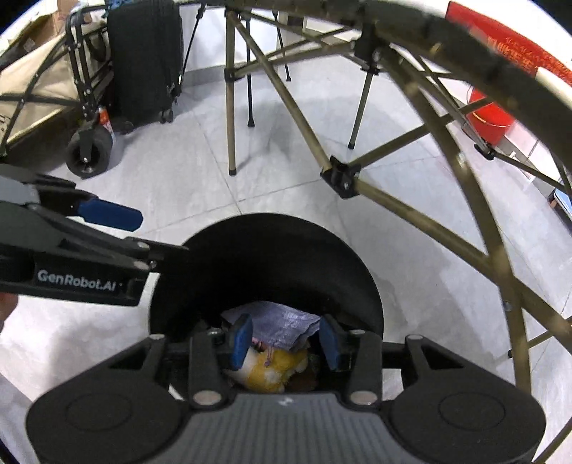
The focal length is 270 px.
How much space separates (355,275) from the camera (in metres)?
0.278

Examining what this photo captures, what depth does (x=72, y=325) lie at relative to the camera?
45.5 cm

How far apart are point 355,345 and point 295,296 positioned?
29.1cm

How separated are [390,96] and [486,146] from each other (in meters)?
1.123

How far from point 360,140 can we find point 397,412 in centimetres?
100.4

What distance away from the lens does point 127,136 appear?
2.763 ft

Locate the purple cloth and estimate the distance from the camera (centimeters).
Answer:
(277, 326), 35.8 centimeters

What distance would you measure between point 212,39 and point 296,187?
1.044 meters

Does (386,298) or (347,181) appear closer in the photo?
(347,181)

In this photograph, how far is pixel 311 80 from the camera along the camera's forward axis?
1.224 m

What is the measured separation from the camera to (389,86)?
1327 millimetres

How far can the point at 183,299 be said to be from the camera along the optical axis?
0.926ft

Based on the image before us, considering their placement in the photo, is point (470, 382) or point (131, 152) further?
point (131, 152)

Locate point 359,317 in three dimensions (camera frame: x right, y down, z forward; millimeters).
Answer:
(79, 65, 280)

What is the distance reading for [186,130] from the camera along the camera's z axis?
0.858m

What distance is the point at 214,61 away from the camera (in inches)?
42.89

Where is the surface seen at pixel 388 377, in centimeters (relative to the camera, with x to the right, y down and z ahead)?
(20.1, 23.8, 46.2)

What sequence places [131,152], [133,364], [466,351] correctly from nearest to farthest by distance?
[133,364]
[466,351]
[131,152]
